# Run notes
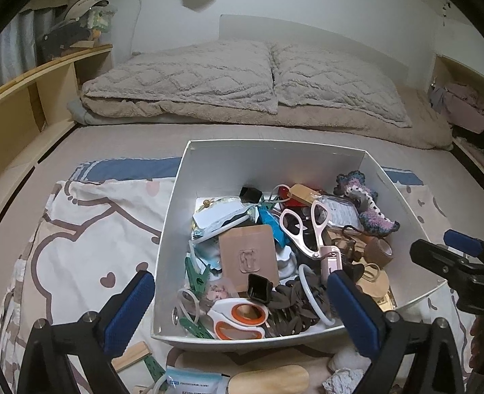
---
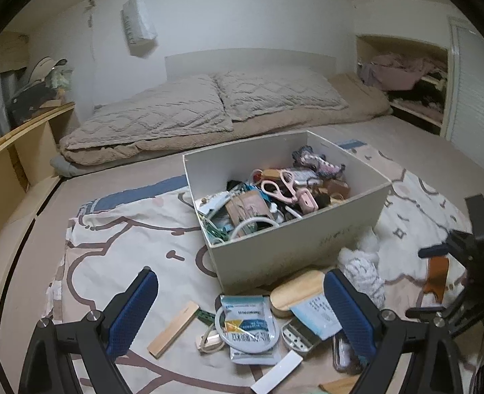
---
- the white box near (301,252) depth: 27 cm
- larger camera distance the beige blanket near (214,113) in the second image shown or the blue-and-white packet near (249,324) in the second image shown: The beige blanket
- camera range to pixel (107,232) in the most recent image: 37 cm
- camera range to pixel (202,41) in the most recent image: 89 cm
